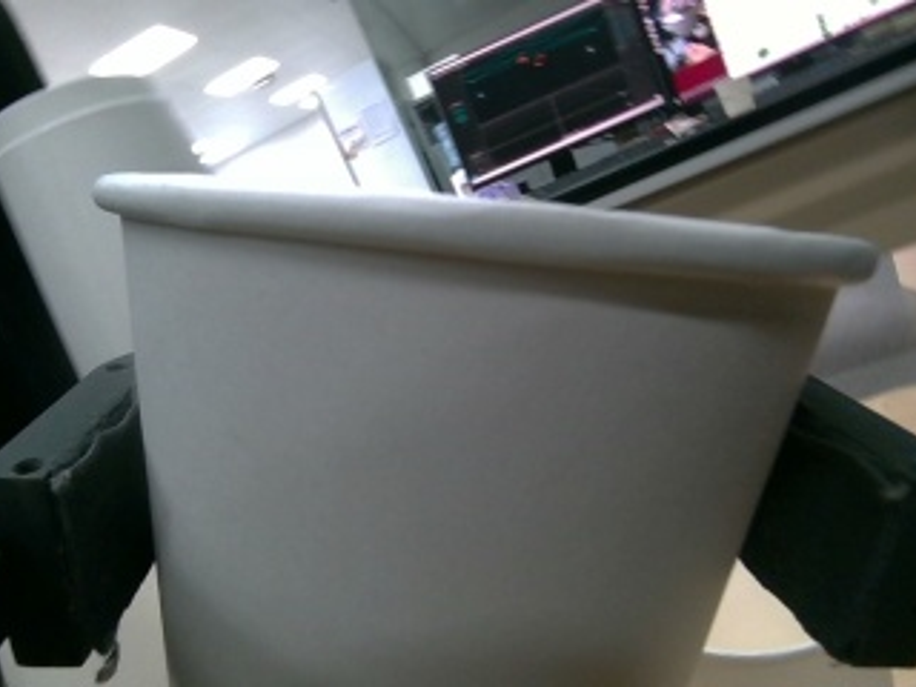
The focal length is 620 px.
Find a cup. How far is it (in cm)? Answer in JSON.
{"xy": [468, 459], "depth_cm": 5.3}
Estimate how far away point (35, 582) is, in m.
0.064
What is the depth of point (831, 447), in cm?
6.5
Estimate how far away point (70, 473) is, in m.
0.062
